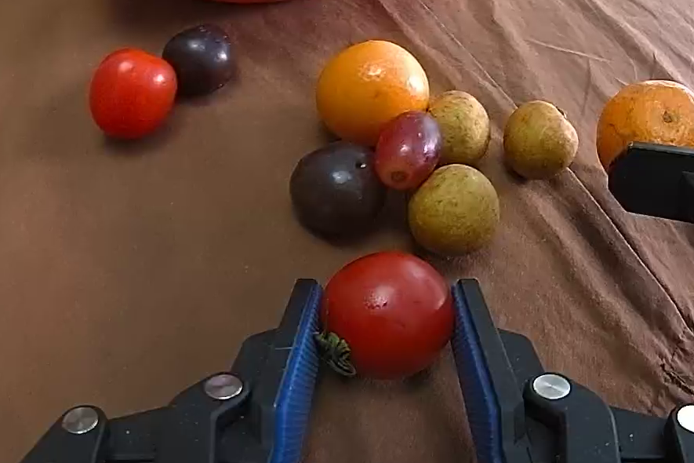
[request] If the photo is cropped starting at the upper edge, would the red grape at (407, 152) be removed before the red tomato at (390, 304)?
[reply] yes
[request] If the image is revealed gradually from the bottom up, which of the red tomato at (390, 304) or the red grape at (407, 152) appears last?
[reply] the red grape
